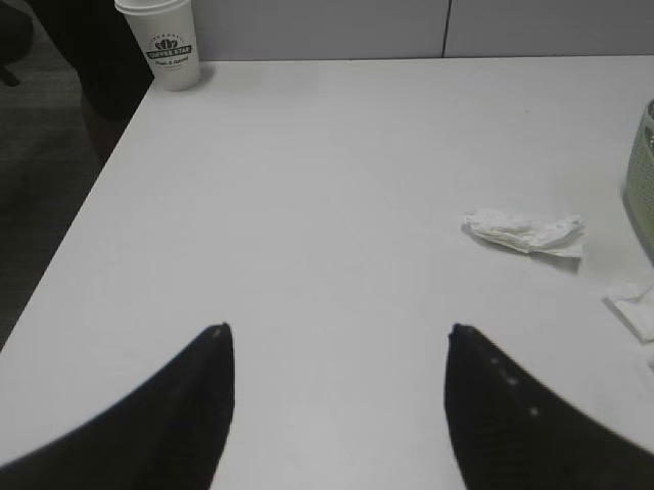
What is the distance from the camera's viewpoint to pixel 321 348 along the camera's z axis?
39.1 cm

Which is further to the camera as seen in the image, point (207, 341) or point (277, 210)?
point (277, 210)

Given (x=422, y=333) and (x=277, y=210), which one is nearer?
(x=422, y=333)

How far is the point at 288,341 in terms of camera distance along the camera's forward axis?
1.303 ft

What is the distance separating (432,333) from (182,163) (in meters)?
0.328

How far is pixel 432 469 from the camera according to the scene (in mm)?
329

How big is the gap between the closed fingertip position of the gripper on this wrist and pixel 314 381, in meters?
0.266

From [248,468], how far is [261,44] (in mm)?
545

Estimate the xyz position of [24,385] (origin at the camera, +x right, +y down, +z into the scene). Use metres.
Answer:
(-0.227, 0.115, 0.376)

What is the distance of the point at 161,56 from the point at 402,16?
1.015 ft

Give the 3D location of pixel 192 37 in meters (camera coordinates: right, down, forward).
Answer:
(-0.171, -0.241, 0.628)

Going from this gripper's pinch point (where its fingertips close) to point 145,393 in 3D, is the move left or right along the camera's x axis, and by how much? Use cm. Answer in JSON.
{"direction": "left", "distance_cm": 3.4}

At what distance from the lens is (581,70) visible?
670 millimetres

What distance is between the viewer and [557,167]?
534 mm

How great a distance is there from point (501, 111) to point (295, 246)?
1.049 ft

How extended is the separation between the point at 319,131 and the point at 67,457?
1.782 ft

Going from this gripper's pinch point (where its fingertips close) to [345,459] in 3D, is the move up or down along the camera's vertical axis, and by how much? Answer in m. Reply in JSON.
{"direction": "down", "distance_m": 0.120}

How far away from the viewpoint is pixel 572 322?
1.316 ft

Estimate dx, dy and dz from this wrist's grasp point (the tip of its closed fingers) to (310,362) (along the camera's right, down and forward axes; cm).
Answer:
(-1.8, 6.9, 26.3)

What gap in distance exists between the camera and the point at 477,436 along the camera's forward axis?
97 mm

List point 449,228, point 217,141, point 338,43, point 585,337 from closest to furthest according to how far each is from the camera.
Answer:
1. point 585,337
2. point 449,228
3. point 217,141
4. point 338,43

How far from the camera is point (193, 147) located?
1.879 feet

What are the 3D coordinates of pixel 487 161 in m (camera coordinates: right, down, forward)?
(0.171, -0.075, 0.545)

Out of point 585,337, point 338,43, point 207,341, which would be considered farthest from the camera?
point 338,43

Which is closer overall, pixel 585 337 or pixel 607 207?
pixel 585 337

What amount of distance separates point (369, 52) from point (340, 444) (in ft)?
1.737

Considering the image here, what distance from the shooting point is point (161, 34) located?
59.6cm
